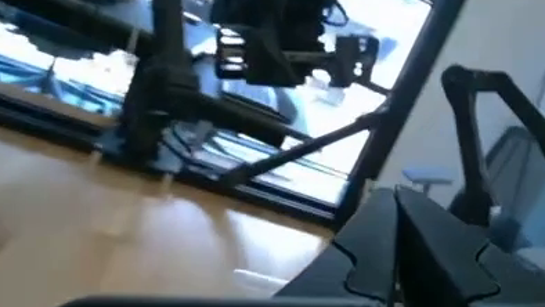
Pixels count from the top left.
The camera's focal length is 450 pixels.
Input: Straight-line distance, the point at (280, 136) to the point at (490, 6), in centimetres?
Output: Estimated: 263.2 cm.
Input: How far is the point at (158, 82) from where the picture was taken, in centimetres?
Output: Estimated at 68.5 cm.
Input: What depth does the camera see the point at (531, 31) at, in centimetres?
Output: Maybe 297.2 cm.
Input: Tell me the distance between the camera and the point at (271, 174). Answer in centimetres.
Output: Somewhere near 88.7 cm.
